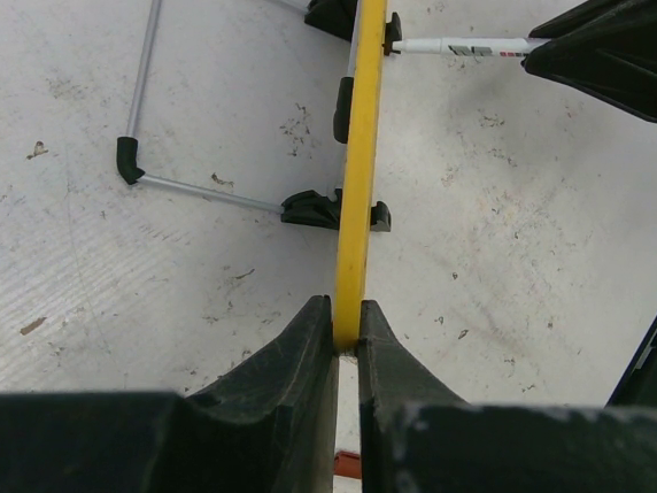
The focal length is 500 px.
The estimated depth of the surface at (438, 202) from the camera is 38 cm.
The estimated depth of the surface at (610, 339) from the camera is 44 cm.
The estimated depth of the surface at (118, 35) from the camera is 30 cm.
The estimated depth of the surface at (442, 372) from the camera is 36 cm.
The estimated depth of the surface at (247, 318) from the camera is 31 cm.
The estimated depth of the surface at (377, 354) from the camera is 10 cm.
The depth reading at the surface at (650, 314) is 48 cm.
